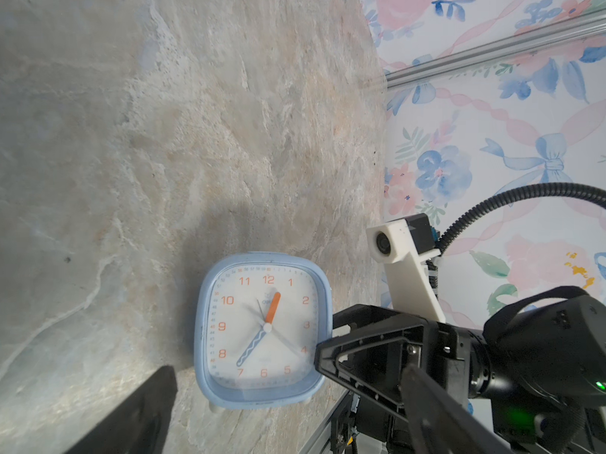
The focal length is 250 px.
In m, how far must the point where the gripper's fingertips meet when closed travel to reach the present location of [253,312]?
0.077

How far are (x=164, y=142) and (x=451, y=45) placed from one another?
0.819m

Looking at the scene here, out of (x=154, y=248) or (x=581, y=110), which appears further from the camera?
(x=581, y=110)

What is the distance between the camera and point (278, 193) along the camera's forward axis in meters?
0.274

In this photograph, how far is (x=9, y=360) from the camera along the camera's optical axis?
98 mm

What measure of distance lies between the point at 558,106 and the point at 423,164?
0.296m

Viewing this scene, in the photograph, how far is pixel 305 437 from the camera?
32.9 cm

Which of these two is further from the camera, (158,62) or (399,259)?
(399,259)

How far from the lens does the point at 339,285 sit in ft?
1.442

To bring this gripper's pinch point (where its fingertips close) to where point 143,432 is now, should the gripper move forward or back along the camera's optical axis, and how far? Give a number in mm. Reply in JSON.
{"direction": "back", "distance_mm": 25}

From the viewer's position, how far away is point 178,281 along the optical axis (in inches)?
6.58

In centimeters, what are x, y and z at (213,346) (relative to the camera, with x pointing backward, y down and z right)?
(-15.4, 7.0, -5.6)

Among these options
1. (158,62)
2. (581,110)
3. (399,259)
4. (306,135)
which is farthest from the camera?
(581,110)

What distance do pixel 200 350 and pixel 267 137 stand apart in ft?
0.623

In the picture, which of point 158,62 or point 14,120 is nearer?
point 14,120

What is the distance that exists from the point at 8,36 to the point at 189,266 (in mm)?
132

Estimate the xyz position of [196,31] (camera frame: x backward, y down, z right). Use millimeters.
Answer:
(-181, -131, -77)

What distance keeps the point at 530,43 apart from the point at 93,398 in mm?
977

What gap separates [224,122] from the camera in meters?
0.203

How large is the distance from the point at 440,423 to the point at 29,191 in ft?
0.571

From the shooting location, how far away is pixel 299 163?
0.313 metres

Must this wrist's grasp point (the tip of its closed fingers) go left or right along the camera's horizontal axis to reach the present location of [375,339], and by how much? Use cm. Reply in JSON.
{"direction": "right", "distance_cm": 5.4}

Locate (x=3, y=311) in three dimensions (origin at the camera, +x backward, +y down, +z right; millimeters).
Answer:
(-97, 33, -123)

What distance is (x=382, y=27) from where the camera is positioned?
0.634m

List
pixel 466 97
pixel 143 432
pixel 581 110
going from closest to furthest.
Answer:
pixel 143 432, pixel 581 110, pixel 466 97

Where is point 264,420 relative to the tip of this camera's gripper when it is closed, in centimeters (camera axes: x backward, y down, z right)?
(-15.7, 13.1, -3.4)

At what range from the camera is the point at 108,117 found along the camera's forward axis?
13.1 centimetres
